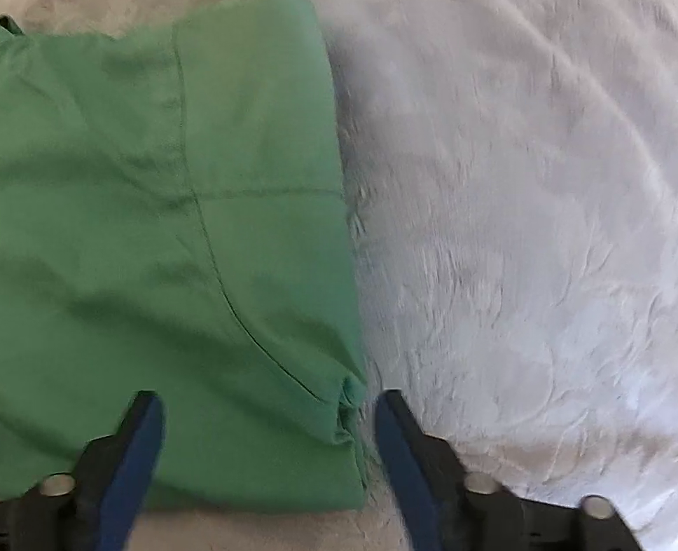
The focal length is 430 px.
ok so point 395,130 and point 202,491, which one is further away from the camera in this shot
Format: JSON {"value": "point 395,130"}
Depth estimate for point 98,280, please. I need it in cm. Format: JSON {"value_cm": 20.6}
How far does the camera sit from point 71,76? I need it in cm. Format: JSON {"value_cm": 22.2}
So how far away from us is point 245,82 in this picture? I need it in cm. Format: JSON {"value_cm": 21.0}
Looking at this photo, what's the depth of point 514,269? I need it in cm. Format: JSON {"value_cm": 22.1}
Between point 71,76 and point 395,130, what's the distance? I need it in cm. Format: JSON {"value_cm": 21.0}
